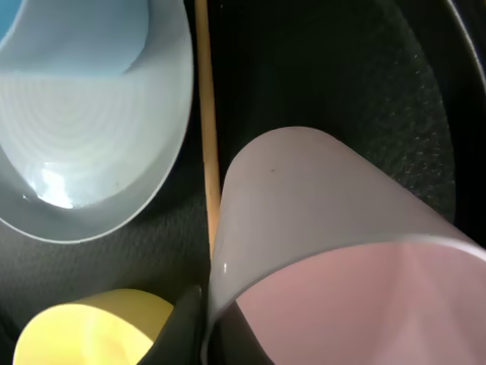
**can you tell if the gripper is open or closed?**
no, its jaws aren't clearly visible

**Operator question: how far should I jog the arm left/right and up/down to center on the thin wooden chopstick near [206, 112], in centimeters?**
left: 0.1; up: 3.3

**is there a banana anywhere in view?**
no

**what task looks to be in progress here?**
handling cups and dishes

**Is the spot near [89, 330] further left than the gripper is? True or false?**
true

